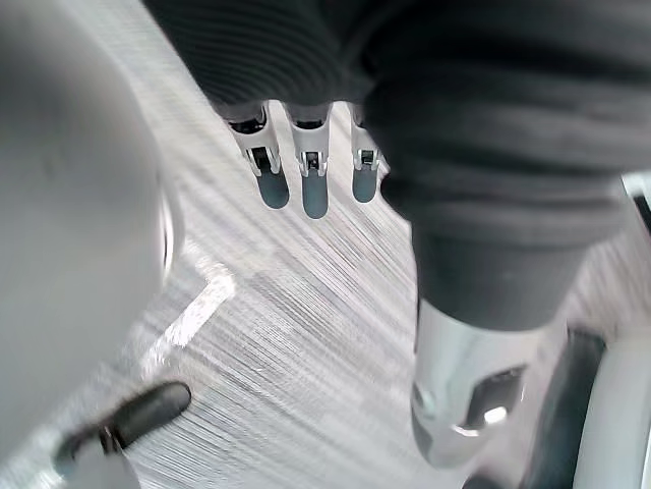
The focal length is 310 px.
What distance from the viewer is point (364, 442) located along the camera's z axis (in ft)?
2.233

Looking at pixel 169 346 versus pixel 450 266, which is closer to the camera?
pixel 450 266

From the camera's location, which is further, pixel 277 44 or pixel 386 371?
pixel 386 371

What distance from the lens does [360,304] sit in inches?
26.89

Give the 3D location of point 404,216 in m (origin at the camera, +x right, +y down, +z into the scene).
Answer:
(0.015, -0.008, 0.068)

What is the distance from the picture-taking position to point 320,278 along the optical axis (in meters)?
0.638

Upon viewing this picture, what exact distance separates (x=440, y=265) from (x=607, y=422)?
1201 mm

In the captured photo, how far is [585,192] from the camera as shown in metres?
0.053

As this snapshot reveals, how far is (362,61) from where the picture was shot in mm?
60

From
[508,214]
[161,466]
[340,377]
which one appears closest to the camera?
[508,214]

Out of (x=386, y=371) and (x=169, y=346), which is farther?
(x=386, y=371)

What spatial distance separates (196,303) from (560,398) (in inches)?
50.31

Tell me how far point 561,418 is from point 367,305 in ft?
3.028

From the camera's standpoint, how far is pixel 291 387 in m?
0.601

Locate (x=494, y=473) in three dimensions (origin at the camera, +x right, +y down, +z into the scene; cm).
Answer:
(48.3, 66.1, 91.8)

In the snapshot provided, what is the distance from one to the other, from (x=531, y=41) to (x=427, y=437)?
0.098 meters

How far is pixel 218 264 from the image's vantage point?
0.543m

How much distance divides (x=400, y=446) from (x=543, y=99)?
84.6 cm

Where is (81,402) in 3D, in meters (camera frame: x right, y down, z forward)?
(-0.368, 0.217, 0.442)

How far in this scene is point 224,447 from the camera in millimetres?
542

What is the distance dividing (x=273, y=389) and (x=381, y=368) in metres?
0.259

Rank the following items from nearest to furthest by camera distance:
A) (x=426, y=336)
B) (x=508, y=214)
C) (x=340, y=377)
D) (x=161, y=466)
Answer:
(x=508, y=214) < (x=426, y=336) < (x=161, y=466) < (x=340, y=377)

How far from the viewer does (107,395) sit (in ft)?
1.507
